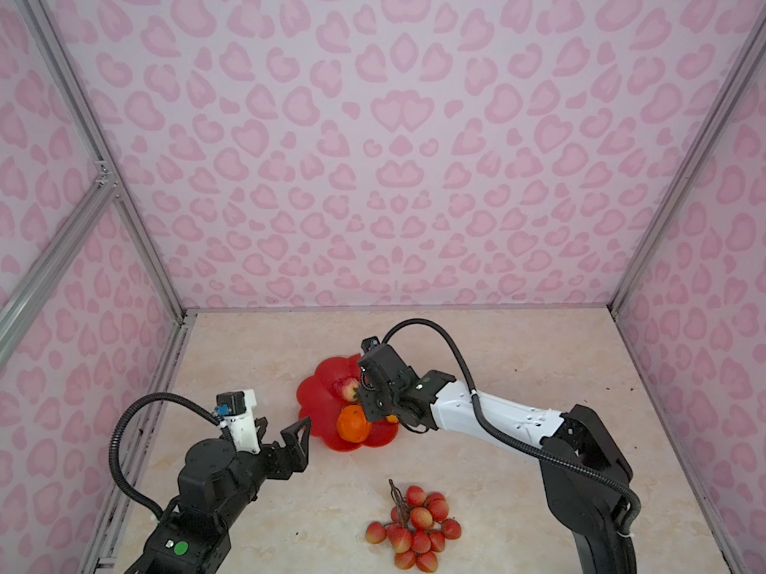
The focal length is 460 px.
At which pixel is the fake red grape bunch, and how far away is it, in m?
(419, 527), 0.813 m
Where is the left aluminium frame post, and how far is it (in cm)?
(107, 167), 92.2 cm
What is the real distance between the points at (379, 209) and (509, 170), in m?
0.293
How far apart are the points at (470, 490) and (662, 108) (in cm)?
82.6
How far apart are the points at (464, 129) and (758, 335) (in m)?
0.669
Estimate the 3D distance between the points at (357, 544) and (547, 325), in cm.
73.4
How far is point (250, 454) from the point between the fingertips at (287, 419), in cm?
11.2
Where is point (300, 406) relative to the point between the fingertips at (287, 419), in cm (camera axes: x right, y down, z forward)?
-1.7, 1.0, 24.3
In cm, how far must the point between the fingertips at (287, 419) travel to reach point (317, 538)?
26.3
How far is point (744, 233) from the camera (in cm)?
85.9
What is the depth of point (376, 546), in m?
0.840
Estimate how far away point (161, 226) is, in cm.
107.3
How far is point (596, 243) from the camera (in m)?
1.122
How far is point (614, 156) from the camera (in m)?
0.954
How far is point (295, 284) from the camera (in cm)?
120.9
